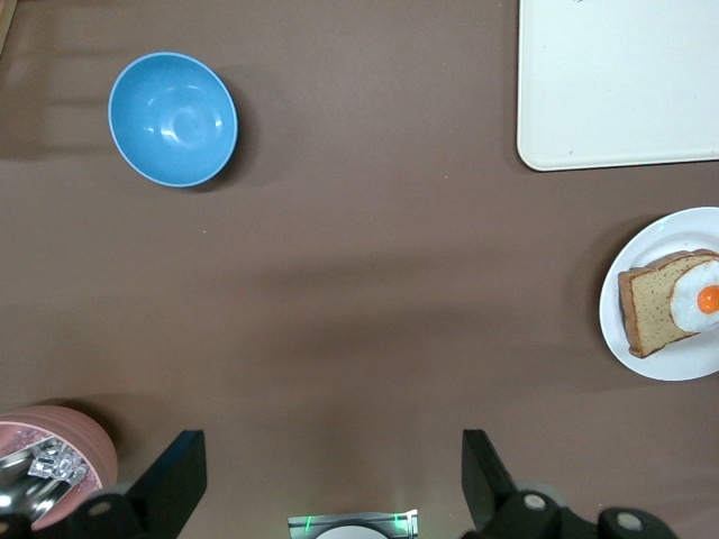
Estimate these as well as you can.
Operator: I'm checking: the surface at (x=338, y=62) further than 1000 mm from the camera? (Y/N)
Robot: N
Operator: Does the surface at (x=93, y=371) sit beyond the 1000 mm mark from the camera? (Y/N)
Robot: N
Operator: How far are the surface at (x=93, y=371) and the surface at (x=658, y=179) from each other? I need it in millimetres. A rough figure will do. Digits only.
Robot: 765
